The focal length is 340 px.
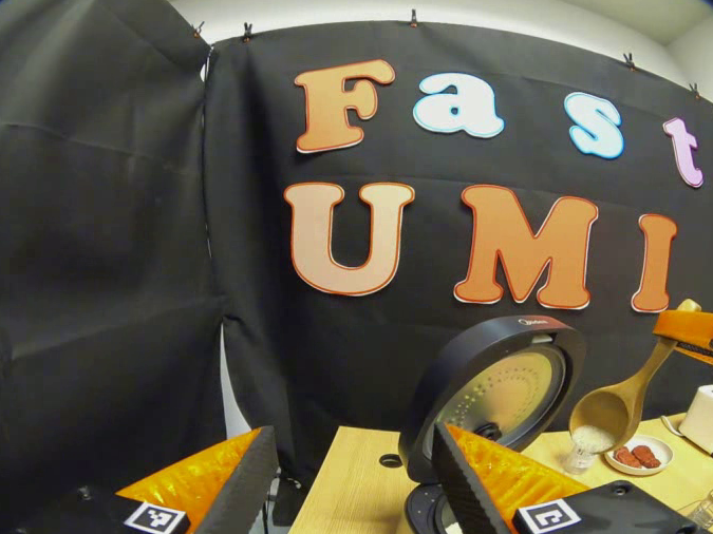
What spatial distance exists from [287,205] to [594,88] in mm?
1028

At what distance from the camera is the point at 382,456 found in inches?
25.70

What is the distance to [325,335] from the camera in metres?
0.894

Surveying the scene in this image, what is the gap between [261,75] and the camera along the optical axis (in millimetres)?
870

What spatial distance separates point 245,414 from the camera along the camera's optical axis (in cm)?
93.9

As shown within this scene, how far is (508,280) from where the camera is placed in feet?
2.493

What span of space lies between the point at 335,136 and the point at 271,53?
1.488 feet

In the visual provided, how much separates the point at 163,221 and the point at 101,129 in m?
0.306

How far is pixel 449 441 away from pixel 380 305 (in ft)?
2.359

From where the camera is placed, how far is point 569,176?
2.378 feet

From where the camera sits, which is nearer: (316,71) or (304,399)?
(316,71)

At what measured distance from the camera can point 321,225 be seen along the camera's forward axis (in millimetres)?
858

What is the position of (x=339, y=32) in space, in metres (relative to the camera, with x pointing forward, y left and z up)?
(0.827, 0.045, 0.855)

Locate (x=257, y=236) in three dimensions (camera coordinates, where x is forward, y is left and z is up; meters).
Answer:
(0.932, 0.283, 0.100)

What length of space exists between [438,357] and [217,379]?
2.626 ft

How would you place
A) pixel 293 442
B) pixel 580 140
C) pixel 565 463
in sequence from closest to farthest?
pixel 565 463 → pixel 580 140 → pixel 293 442

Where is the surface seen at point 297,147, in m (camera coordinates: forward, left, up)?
(0.859, 0.158, 0.373)

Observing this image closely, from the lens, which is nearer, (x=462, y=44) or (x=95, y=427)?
(x=95, y=427)

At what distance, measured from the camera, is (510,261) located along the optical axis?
75.6cm

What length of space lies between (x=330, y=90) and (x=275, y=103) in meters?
0.167

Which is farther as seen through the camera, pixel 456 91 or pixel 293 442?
pixel 293 442

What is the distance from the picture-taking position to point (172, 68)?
70.4 cm

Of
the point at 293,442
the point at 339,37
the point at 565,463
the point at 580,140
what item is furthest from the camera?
the point at 293,442
